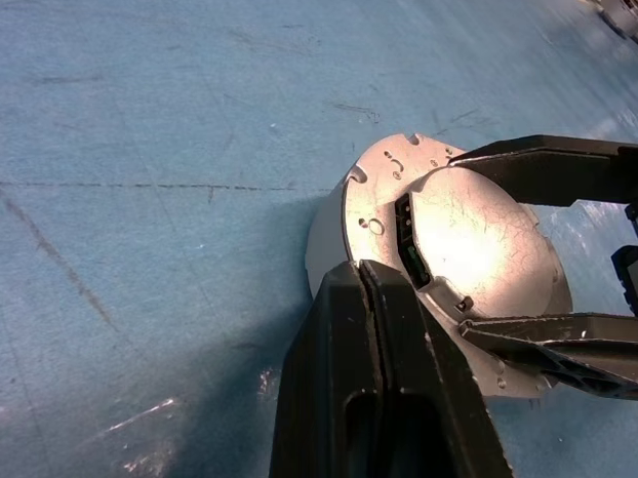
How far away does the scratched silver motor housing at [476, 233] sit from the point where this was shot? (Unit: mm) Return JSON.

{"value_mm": 123}

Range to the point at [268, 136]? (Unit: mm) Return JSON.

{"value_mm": 170}

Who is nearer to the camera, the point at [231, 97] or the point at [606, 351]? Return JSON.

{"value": "point at [606, 351]"}

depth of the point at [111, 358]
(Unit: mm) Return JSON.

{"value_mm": 102}

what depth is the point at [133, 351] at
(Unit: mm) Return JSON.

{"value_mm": 105}

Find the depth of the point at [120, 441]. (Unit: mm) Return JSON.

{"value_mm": 94}

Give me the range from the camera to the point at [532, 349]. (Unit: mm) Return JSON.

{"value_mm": 102}

